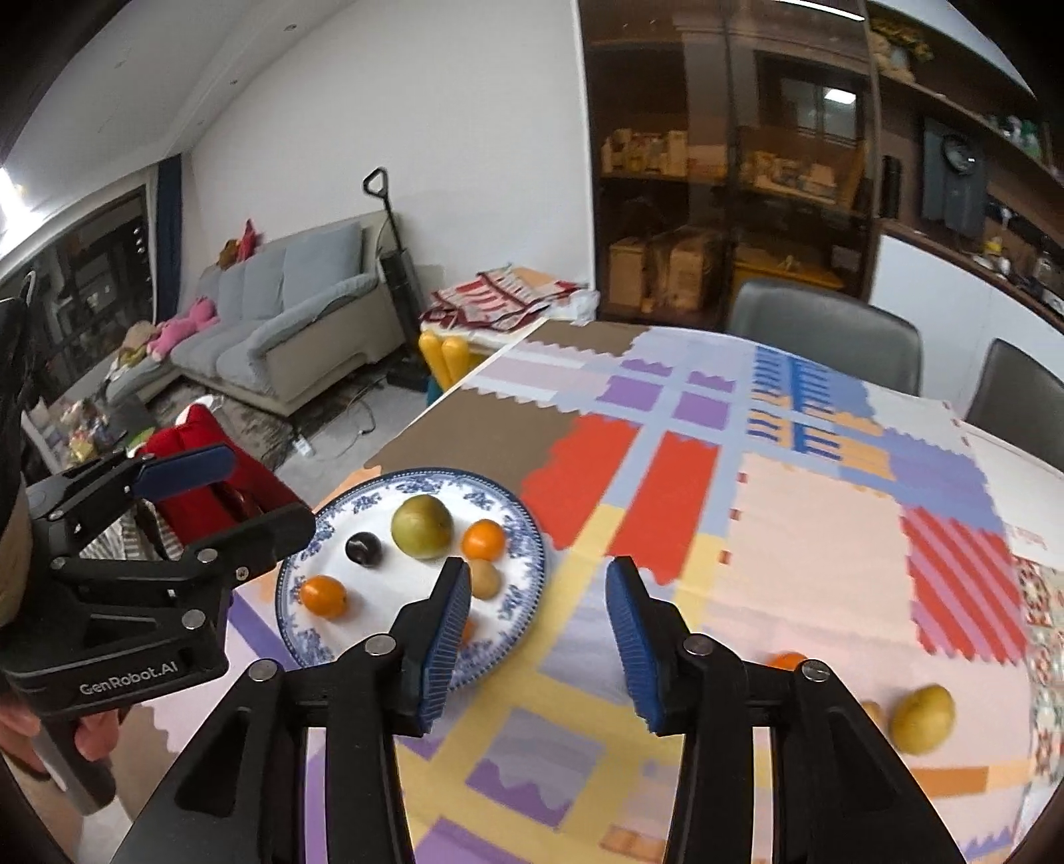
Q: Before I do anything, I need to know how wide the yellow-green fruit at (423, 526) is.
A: 0.046 m.
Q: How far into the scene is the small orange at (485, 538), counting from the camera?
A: 0.289 m.
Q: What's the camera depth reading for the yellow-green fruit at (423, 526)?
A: 0.281 m.
